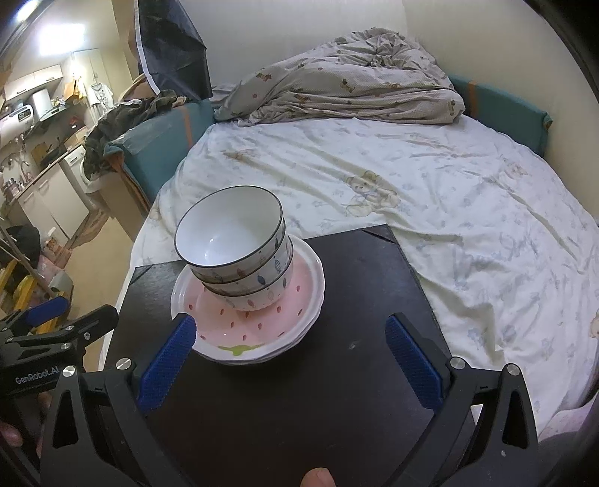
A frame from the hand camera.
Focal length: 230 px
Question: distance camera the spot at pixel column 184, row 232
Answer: 22.5 centimetres

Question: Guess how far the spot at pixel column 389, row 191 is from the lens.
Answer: 40.8 centimetres

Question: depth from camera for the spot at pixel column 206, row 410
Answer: 20.5 centimetres

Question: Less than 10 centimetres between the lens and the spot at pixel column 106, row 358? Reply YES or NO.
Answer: NO

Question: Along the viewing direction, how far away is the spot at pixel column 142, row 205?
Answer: 53.7 centimetres

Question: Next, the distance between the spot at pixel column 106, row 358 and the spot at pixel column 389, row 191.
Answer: 59.2 centimetres

